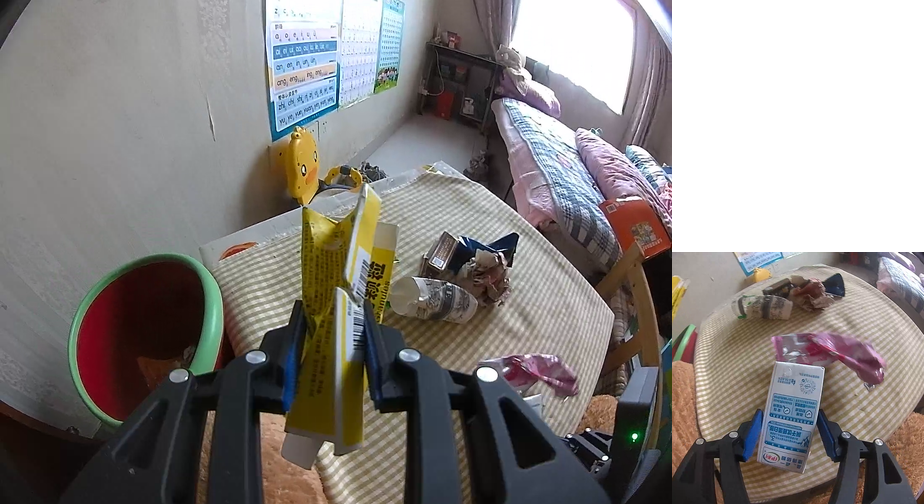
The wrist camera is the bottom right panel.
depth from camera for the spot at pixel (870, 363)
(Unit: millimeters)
104 mm
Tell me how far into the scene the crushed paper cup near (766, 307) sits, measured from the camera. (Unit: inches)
7.0 in
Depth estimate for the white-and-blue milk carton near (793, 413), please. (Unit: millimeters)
104 mm
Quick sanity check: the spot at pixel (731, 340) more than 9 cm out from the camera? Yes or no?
Yes
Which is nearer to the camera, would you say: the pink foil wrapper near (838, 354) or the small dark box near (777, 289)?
The pink foil wrapper
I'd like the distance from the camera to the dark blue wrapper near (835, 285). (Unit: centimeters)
18.8 cm
